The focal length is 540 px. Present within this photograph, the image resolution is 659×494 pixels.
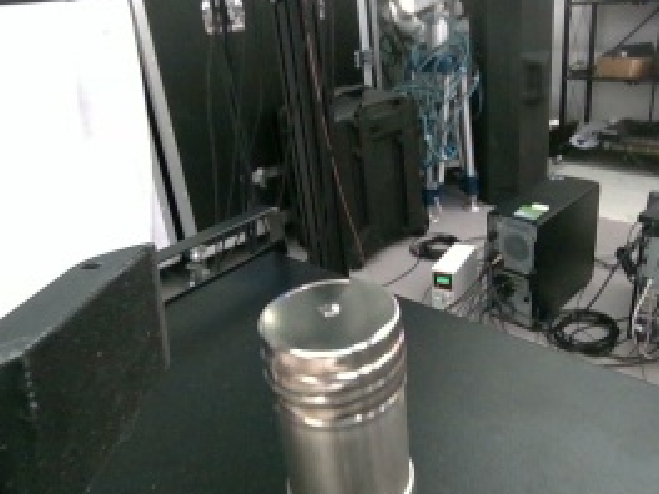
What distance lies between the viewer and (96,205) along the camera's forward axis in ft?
5.445

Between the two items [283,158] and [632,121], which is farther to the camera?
[632,121]

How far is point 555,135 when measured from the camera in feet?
9.401

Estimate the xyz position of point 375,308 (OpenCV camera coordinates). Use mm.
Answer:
(13, 17, 152)

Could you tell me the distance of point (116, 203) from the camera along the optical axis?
1696mm

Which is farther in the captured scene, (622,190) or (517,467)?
(622,190)

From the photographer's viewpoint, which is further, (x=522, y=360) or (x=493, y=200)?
(x=493, y=200)

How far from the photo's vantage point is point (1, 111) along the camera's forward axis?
1467 millimetres

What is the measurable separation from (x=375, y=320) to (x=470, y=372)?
112 millimetres

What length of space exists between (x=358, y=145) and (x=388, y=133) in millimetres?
158

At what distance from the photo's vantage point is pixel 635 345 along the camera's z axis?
4.894ft

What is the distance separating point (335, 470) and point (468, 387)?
0.319ft

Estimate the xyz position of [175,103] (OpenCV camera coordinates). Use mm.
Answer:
(-503, -476, 1821)

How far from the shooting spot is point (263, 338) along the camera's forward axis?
14.9 cm

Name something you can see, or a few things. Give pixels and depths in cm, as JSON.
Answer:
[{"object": "metal cylinder", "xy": [338, 412], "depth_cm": 14.4}]

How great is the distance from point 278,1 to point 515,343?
3.631 ft

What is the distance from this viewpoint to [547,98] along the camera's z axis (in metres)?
2.241

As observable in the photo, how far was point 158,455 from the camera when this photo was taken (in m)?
0.222
